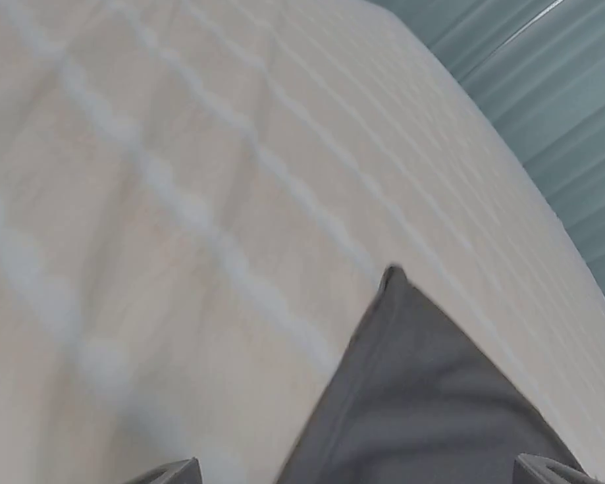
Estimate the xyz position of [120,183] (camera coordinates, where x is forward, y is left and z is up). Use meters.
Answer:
(0.154, 0.085, 0.029)

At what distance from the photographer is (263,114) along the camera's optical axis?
249 millimetres

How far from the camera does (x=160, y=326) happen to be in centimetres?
13.1

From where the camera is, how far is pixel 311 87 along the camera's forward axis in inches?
12.67

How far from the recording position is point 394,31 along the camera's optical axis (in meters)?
0.803

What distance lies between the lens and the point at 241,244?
0.176 m

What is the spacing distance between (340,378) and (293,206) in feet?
0.352

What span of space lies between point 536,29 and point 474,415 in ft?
5.090

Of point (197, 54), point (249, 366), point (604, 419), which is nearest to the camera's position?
point (249, 366)

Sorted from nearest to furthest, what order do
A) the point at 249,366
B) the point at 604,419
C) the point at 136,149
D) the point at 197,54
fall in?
the point at 249,366 < the point at 136,149 < the point at 197,54 < the point at 604,419

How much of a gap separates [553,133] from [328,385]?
1544mm

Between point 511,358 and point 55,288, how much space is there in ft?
1.138

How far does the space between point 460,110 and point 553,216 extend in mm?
500

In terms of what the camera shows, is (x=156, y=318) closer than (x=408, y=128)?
Yes

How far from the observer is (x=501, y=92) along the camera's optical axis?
124.0 cm

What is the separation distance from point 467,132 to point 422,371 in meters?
0.621

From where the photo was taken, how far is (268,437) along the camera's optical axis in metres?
0.128

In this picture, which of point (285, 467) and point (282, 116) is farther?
point (282, 116)

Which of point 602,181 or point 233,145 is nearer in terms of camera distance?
point 233,145

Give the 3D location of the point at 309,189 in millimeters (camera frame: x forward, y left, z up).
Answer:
(233, -4, 36)

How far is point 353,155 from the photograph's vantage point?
295 millimetres

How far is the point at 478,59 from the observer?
124.3 centimetres

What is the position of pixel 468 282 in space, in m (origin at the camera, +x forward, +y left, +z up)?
(0.298, -0.156, -0.035)
